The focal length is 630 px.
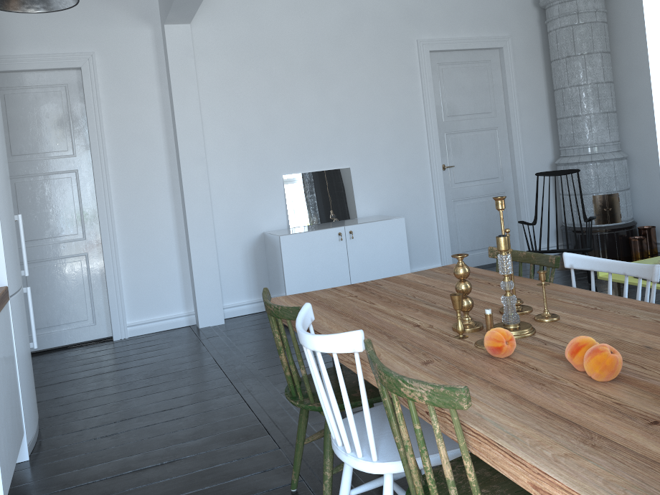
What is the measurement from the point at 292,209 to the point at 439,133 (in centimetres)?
183

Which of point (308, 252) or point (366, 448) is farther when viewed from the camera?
point (308, 252)

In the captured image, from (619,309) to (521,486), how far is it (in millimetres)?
1092

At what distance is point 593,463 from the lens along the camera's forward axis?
1.19 metres

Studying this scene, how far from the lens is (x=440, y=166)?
6.52 meters

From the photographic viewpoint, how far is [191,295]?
5.76 meters

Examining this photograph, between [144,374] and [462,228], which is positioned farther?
[462,228]

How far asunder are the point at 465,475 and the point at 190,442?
189 cm

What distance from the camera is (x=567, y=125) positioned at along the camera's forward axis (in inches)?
261

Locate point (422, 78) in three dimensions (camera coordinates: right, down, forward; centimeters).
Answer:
(96, -174, 637)

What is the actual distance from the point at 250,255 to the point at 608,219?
370 centimetres

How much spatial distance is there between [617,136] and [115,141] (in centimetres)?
504

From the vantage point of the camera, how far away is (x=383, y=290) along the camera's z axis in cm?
287

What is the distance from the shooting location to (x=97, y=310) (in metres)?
5.53

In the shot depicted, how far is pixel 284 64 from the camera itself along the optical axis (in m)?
5.87

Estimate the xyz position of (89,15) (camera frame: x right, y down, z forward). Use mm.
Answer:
(-2066, -1982, 5224)

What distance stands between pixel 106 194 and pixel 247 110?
146cm

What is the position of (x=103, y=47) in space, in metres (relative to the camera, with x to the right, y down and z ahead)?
(-1.96, -1.72, 5.29)

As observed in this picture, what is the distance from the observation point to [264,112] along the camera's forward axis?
5840 mm

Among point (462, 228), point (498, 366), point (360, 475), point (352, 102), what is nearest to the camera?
point (498, 366)

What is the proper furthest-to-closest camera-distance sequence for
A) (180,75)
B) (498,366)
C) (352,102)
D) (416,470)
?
(352,102) → (180,75) → (498,366) → (416,470)

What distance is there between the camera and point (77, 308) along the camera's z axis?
18.0ft

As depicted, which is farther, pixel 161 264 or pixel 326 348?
pixel 161 264
